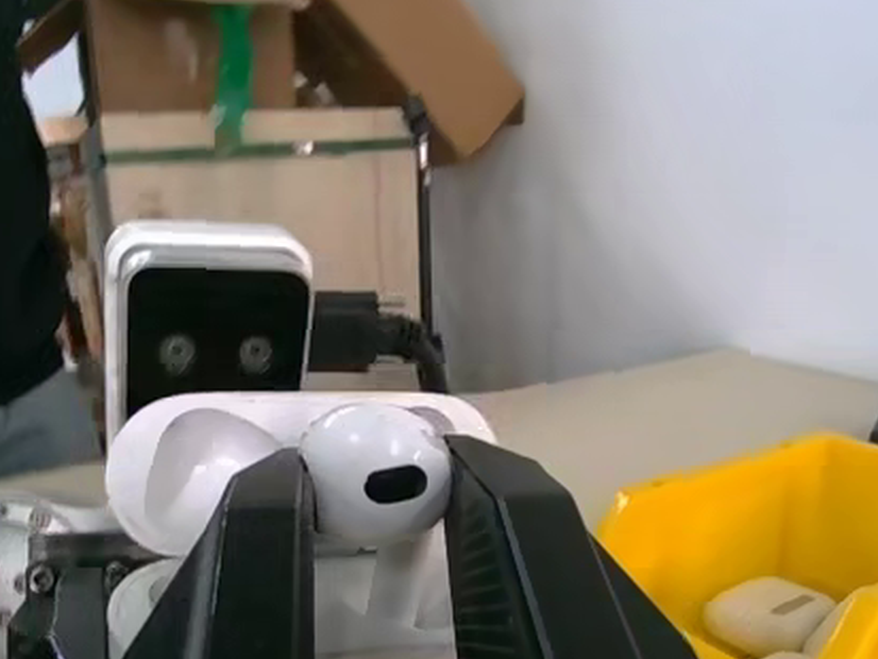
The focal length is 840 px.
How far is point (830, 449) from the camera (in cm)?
43.1
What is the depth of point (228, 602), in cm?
6.7
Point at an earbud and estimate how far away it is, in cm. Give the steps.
Location: (377, 462)
Edge pixels: (363, 404), (394, 540)
Apparent size = √((394 - 363)² + (540 - 404)²) = 139 px
Real size ≈ 1.7 cm
Distance = focal length · real size / apparent size = 840 · 1.7 / 139 = 10.3 cm
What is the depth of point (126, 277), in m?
0.183
